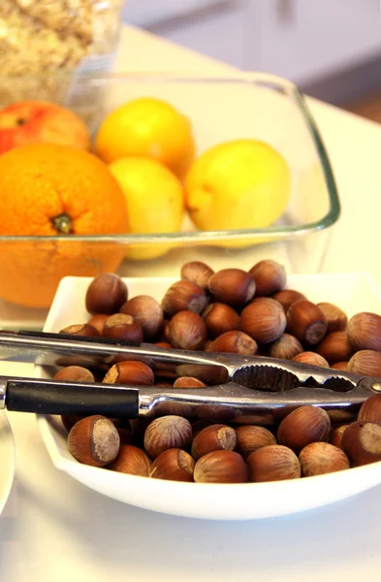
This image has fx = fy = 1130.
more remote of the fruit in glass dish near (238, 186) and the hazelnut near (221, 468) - The fruit in glass dish.
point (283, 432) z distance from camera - 532 mm.
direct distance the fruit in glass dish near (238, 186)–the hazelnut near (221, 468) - 234 mm.
